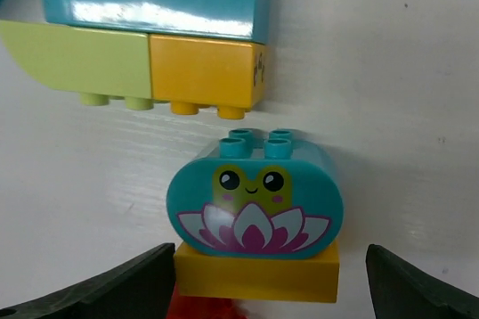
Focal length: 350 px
Operator: Measure the sideways offset of the teal lego at pixel 255,197 from the jaws.
Robot: 0.004 m to the left
Operator: For the yellow lego at pixel 308,280, what's the left/right correction for the gripper?
Robot: 0.015 m to the right
